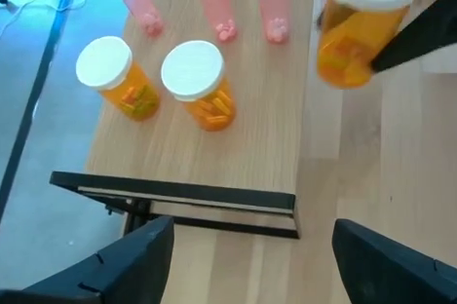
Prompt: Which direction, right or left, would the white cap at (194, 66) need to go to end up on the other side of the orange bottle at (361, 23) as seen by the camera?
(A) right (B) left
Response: (A)

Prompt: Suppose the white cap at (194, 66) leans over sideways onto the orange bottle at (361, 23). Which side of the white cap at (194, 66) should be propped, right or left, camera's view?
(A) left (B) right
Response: (B)

